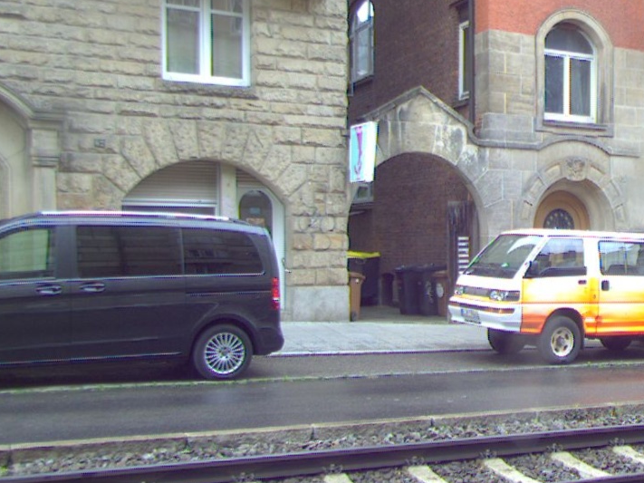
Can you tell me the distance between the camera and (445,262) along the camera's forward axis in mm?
17801

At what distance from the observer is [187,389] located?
10.7 meters

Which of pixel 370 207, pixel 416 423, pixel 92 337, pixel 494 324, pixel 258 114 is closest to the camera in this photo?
pixel 416 423

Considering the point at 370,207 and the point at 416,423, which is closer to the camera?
the point at 416,423

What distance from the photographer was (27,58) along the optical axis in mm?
14961

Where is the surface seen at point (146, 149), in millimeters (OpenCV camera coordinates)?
(-2761, -1414, 15538)

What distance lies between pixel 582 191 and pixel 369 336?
7036 millimetres

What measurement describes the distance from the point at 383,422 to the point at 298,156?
9.30m

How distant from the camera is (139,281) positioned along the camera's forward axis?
10.7 m

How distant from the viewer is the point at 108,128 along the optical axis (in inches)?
603

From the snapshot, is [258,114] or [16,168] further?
[258,114]

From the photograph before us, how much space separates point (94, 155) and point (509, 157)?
767cm

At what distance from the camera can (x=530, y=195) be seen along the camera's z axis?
17.9 m

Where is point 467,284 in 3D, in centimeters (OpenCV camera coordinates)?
(218, 60, 1320)

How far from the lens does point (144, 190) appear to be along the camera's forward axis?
16015mm

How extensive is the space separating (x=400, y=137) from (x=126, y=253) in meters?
7.49

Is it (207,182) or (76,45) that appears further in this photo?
(207,182)

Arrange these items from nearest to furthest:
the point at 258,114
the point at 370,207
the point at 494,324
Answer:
the point at 494,324
the point at 258,114
the point at 370,207

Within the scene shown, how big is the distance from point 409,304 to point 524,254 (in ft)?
23.5

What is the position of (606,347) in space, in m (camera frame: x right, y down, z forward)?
(4.56, 1.64, 13.83)

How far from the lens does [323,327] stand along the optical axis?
15.1 metres

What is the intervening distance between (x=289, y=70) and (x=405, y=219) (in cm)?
601

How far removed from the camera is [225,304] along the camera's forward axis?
11.1m
